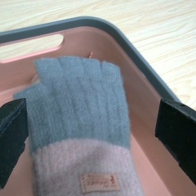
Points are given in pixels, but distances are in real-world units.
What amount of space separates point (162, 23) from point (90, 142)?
35.3cm

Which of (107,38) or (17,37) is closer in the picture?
(17,37)

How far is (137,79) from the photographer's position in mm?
202

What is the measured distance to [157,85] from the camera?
18.2 centimetres

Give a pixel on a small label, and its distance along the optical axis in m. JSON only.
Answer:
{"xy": [99, 183], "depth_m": 0.116}

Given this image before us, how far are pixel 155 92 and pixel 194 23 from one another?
12.88 inches

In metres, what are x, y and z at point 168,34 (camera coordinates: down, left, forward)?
(-0.129, -0.142, 0.379)

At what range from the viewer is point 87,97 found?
15.2cm

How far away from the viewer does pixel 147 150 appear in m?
0.23

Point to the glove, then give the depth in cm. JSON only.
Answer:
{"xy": [79, 123], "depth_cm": 13.9}

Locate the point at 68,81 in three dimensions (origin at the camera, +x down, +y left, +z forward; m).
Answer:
(-0.015, 0.027, 0.161)

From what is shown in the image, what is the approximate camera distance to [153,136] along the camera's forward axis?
0.682 feet

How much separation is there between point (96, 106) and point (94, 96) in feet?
0.04

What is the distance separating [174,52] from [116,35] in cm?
18.9

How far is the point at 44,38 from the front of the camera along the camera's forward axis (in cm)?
29.8

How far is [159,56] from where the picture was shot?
0.34 m

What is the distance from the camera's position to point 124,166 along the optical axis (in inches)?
5.27

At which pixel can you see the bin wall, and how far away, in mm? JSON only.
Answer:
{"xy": [144, 69], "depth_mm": 190}

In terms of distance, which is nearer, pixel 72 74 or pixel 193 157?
pixel 193 157
